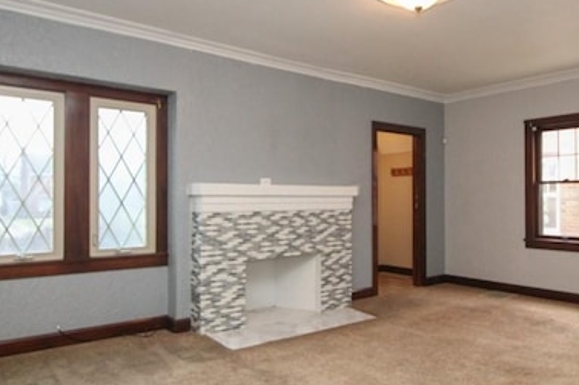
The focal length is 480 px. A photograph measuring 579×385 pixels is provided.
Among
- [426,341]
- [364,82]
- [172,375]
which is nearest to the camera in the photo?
[172,375]

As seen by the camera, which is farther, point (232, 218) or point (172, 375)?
point (232, 218)

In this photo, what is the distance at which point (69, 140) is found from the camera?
4125mm

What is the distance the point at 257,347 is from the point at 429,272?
10.8 feet

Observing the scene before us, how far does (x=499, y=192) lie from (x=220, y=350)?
4.07 m

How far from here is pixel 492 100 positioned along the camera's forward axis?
605cm

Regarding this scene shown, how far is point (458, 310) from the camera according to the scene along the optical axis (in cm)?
494

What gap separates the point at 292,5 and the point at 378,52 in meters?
1.38

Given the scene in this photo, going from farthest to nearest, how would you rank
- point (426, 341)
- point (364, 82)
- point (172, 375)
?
point (364, 82) > point (426, 341) > point (172, 375)

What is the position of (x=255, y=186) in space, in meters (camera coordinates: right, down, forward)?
(-0.30, -0.05, 4.54)

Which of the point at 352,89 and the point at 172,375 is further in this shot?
the point at 352,89

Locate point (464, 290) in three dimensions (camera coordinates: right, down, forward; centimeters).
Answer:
(229, 128, 597)

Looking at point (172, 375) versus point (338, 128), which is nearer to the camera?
point (172, 375)

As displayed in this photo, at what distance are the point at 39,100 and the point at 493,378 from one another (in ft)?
13.2

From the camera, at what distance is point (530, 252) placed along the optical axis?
557 centimetres

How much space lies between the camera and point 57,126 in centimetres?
408

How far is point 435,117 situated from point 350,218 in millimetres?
2267

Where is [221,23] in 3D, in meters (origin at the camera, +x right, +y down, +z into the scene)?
(-0.54, -1.40, 4.05)

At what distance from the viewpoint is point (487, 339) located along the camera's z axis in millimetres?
3913

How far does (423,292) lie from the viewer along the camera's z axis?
5.92m

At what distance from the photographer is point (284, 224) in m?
4.71

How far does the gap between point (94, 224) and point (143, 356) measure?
1229mm

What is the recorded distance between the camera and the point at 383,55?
15.7 ft
